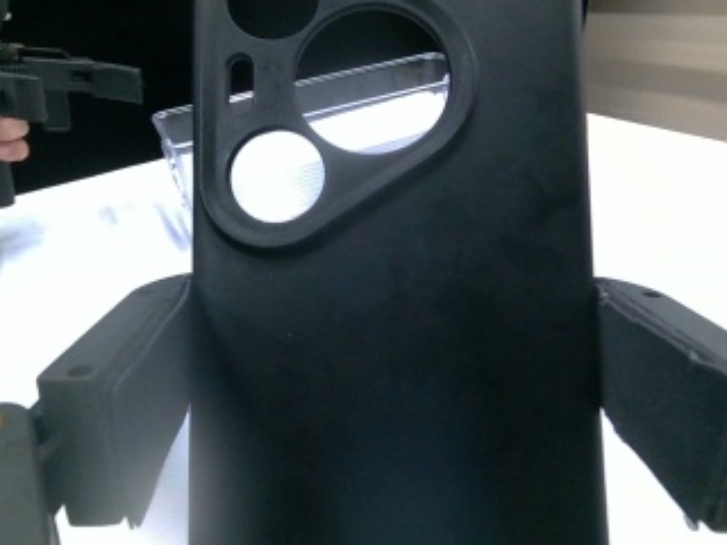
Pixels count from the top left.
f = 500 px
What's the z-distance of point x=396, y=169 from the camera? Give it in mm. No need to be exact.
79
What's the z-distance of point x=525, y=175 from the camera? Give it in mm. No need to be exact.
81
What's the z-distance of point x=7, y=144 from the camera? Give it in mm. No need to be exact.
335
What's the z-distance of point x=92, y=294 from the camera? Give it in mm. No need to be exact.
308
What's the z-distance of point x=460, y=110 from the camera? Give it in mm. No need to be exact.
81
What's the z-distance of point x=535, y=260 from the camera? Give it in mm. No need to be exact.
79
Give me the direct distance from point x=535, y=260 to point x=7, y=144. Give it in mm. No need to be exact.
388
